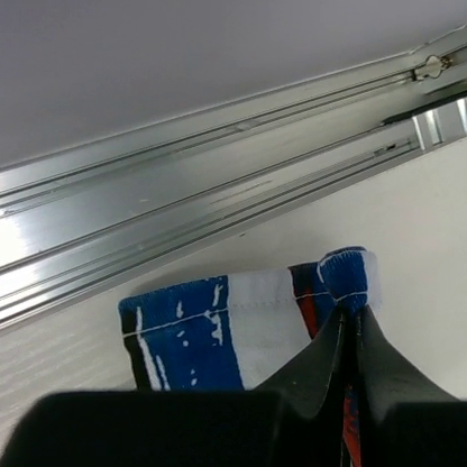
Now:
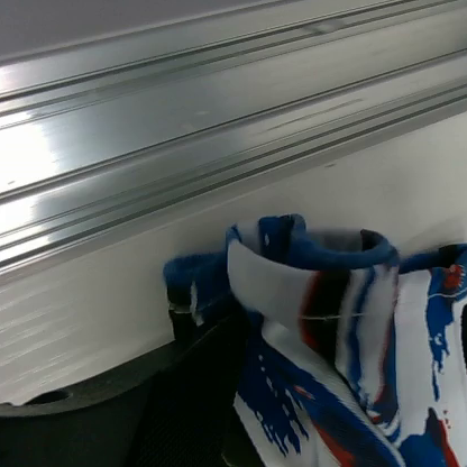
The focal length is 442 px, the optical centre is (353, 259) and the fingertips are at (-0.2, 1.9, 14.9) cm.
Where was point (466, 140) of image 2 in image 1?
[363, 206]
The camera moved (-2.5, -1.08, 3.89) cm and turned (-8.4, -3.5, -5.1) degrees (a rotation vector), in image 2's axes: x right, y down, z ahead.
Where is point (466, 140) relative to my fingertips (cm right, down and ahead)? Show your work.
Same point in image 1: (363, 206)
Lens distortion: small
With the camera's turn undone = (363, 206) rotated by (8.4, 3.5, 5.1) degrees = (399, 141)
Disparity in x = 399 - 466 = -67 px
Pixels from centre = 399 - 353 = 46 px
Depth = (focal length * move right - pixels from centre * move ahead) / disparity = (442 * (-2.5) - 46 * 3.89) / (-67) = (-1105 - 178.94) / (-67) = -1283.94 / (-67) = 19.2 cm
Right of the camera = (x - centre x) * depth / focal length = (466 - 353) * 19.2 / 442 = 4.9 cm
Down from the camera = (y - centre y) * depth / focal length = (140 - 259) * 19.2 / 442 = -5.2 cm
Offset = (right, down, depth) - fingertips = (4.9, -5.2, 19.2) - (-0.2, 1.9, 14.9) = (5.1, -7.1, 4.3) cm
Between the fingers? no
